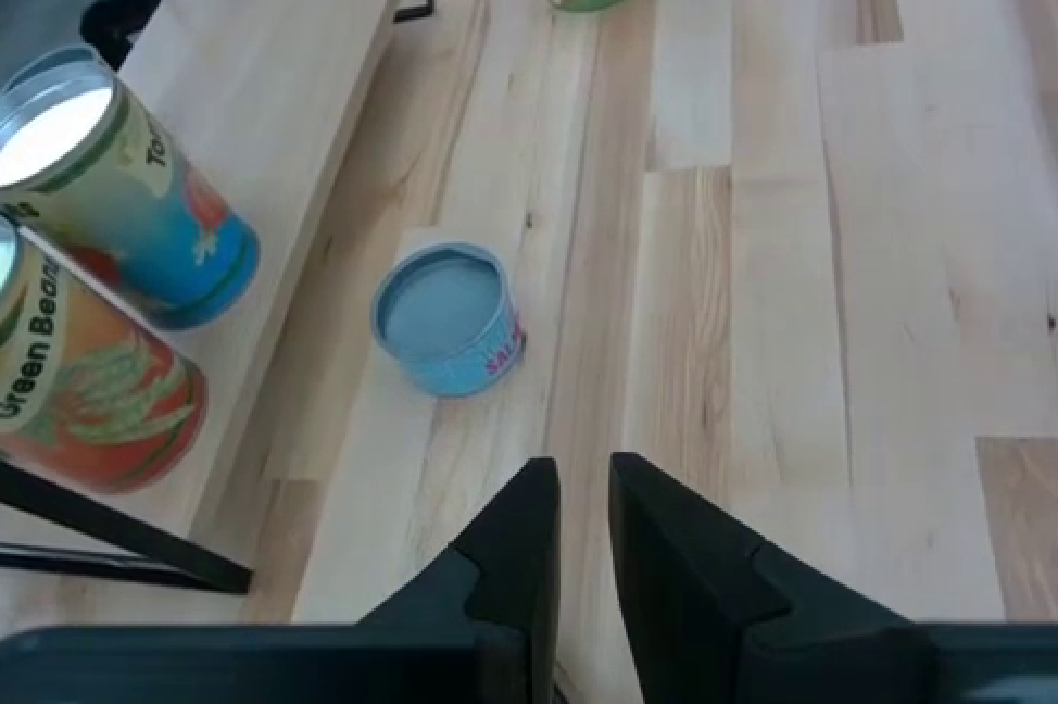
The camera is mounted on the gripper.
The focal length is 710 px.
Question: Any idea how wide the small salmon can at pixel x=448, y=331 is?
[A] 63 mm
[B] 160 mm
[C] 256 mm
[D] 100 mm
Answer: [A]

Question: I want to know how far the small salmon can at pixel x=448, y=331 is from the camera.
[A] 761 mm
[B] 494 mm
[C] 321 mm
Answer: [C]

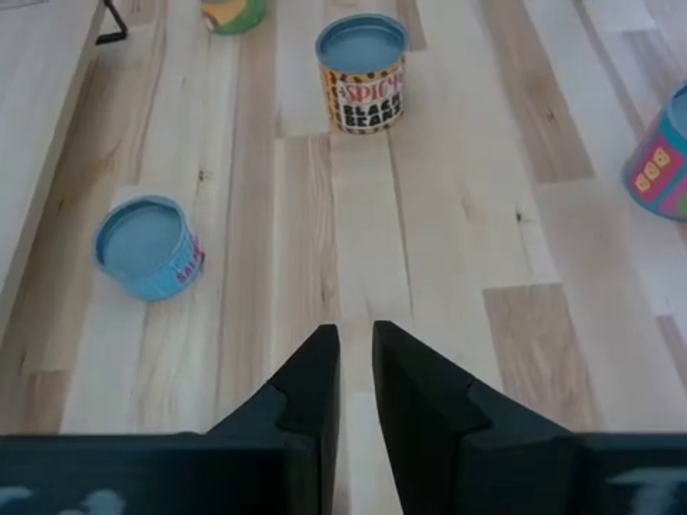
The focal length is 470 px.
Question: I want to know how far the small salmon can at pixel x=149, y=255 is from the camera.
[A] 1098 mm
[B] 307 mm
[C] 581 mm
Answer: [B]

